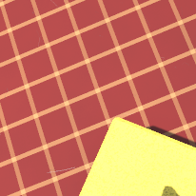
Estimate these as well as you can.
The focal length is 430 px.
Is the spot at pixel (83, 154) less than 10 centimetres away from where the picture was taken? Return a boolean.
false

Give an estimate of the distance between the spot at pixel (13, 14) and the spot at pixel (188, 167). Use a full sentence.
The real-world distance between the spot at pixel (13, 14) and the spot at pixel (188, 167) is approximately 184 millimetres.

